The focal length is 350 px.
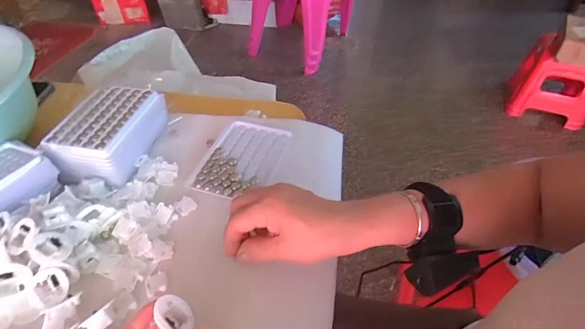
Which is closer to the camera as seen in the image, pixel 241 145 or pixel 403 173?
pixel 241 145

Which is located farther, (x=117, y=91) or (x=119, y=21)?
(x=119, y=21)

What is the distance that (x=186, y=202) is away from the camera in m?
0.390

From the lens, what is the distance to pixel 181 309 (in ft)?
0.849

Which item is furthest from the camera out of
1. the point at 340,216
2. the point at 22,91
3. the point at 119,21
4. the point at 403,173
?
the point at 119,21

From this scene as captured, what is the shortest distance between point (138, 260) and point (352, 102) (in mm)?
1541

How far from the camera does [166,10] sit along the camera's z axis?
7.972 feet

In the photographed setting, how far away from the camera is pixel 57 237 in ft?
1.069

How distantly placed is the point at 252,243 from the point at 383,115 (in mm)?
1486

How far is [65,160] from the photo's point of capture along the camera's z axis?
39.4 centimetres

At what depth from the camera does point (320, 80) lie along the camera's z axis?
1.894 meters

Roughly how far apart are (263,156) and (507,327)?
300 mm

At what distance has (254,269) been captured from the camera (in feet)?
1.046

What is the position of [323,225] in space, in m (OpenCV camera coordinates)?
(0.027, 0.052, 0.299)

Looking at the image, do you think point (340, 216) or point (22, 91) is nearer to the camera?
point (340, 216)

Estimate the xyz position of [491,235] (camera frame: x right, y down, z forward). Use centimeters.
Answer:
(19.7, 7.0, 34.7)

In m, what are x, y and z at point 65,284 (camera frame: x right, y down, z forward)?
(-0.200, 0.105, 0.308)

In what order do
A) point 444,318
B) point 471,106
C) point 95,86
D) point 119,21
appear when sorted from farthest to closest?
point 119,21 → point 471,106 → point 95,86 → point 444,318

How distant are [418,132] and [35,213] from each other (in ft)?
4.916

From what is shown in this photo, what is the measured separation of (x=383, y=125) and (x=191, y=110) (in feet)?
4.144

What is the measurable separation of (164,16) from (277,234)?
2.595 metres

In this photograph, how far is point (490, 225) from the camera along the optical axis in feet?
1.128

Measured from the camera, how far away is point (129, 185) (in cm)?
40.2
